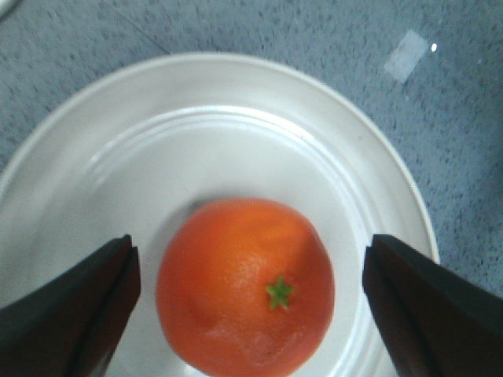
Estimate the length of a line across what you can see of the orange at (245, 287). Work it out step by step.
Physical size ≈ 6.7 cm
Edge pixels: (157, 287), (334, 287)
Size in the image = 334 − 157 = 177 px
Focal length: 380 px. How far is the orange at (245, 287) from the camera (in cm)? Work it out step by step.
Depth = focal length × physical size / size in the image = 380 × 6.7 / 177 = 14.4 cm
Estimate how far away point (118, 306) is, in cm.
9.7
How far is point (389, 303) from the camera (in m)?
0.098
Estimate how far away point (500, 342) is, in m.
0.061
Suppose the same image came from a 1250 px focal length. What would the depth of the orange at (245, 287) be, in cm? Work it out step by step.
Depth = focal length × physical size / size in the image = 1250 × 6.7 / 177 = 47.3 cm
